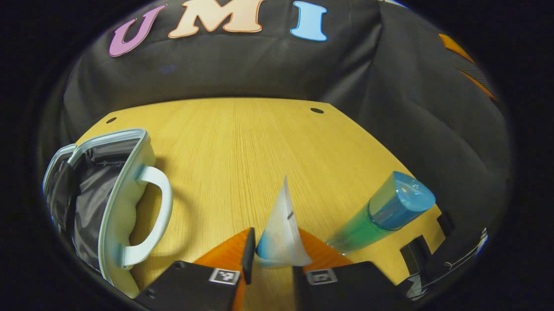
far object pixel (196, 140) vs the blue cap near (388, 211): Pixel (196, 140).
camera range gap pixel (150, 100) over the counter near (234, 146): 6.2 inches.
Distance (the counter near (234, 146), pixel (225, 248)): 9.6 inches.
